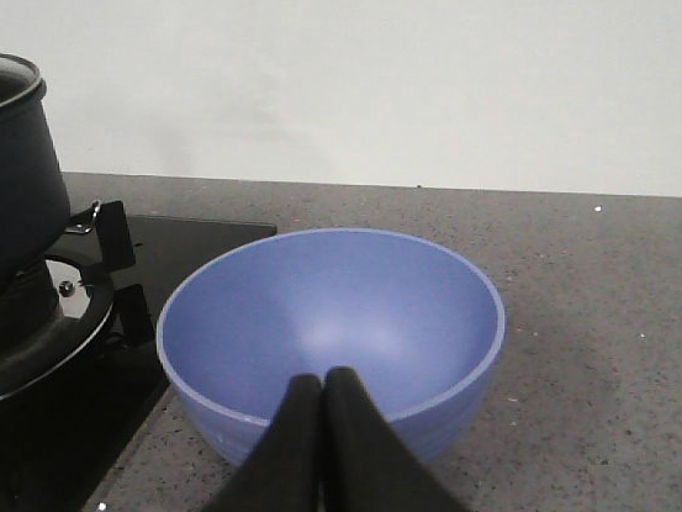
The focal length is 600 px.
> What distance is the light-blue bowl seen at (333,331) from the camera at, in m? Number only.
0.337
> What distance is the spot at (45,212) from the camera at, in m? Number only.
0.328
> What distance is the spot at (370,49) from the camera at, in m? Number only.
0.505
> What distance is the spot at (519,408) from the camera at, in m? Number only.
0.305
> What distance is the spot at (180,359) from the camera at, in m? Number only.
0.258
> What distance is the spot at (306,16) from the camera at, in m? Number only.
0.504
